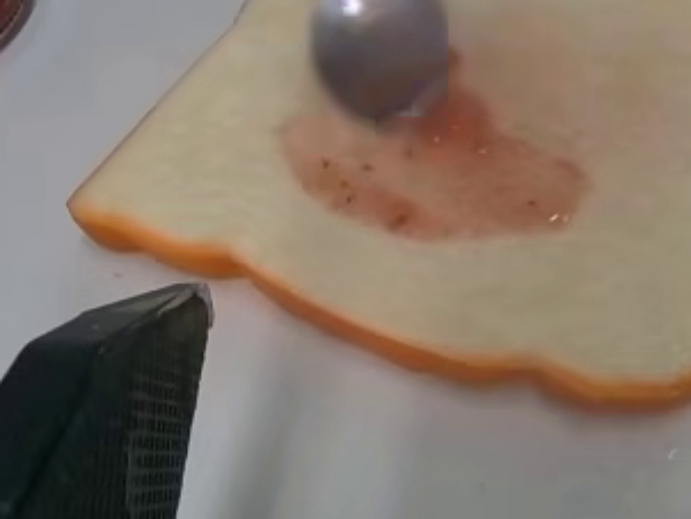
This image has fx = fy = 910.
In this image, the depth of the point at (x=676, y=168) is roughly 16.4cm.
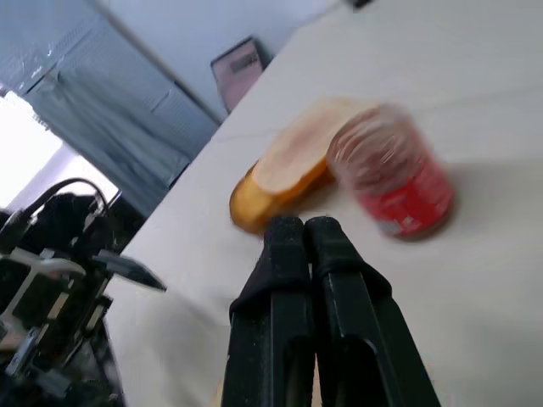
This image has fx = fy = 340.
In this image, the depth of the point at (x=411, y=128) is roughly 20.8cm.
